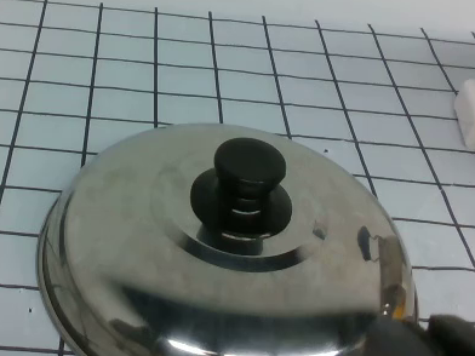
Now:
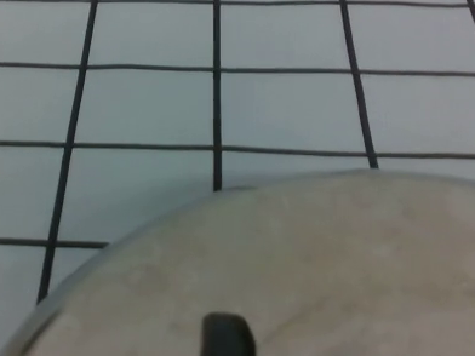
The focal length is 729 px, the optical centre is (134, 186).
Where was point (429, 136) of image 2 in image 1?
[247, 124]
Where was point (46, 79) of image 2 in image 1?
[75, 90]
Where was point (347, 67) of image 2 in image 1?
[215, 96]
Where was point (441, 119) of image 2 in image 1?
[253, 119]
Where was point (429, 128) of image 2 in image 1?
[248, 122]
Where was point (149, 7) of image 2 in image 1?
[122, 63]
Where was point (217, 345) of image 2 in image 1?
on the gripper
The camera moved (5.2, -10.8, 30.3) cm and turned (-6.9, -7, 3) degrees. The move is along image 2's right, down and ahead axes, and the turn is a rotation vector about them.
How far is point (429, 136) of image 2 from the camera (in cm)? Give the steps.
In image 1: (247, 124)
Lens distortion: small
With the camera's turn undone = (247, 124) rotated by (6.9, 7, -3) degrees = (338, 23)
Shift in y = 23 − 136 = -113 px
Pixels from centre = 23 − 186 = -163 px
Depth = (focal length × move down − pixels from centre × move ahead) / shift = (729 × (-10.8) − (-163) × 30.3) / (-113) = (-7873.2 − (-4938.9)) / (-113) = -2934.3 / (-113) = 26.0 cm
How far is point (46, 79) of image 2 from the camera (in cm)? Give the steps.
In image 1: (75, 90)
Lens distortion: small
With the camera's turn undone = (75, 90) rotated by (6.9, 7, -3) degrees = (157, 0)
Shift in x = 157 − 46 = 111 px
Pixels from centre = 157 − 134 = 23 px
Depth = (focal length × move right − pixels from centre × move ahead) / shift = (729 × 5.2 − 23 × 30.3) / 111 = (3790.8 − 696.9) / 111 = 3093.9 / 111 = 27.9 cm
